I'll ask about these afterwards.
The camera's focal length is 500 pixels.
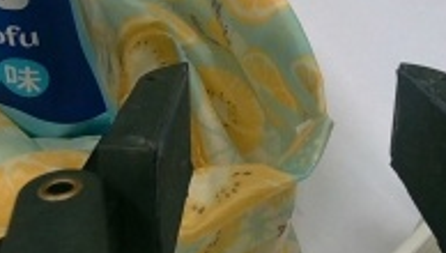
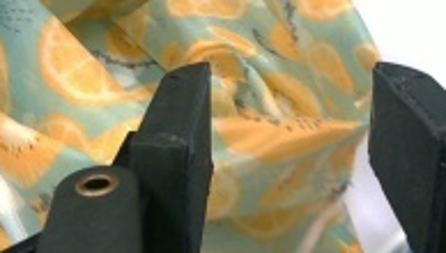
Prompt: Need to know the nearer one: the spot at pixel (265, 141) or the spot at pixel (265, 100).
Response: The spot at pixel (265, 141).

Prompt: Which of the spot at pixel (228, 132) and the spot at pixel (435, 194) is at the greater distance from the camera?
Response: The spot at pixel (228, 132).

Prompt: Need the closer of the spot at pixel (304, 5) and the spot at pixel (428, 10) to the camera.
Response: The spot at pixel (304, 5).

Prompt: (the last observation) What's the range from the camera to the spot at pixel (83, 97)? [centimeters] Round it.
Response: 21 cm.

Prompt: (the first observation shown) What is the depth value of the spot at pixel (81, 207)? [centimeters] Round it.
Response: 6 cm.

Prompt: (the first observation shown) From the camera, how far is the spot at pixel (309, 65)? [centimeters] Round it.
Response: 16 cm.

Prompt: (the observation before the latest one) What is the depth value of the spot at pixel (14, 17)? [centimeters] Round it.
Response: 14 cm.

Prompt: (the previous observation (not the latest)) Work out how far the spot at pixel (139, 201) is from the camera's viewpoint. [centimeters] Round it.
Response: 7 cm.

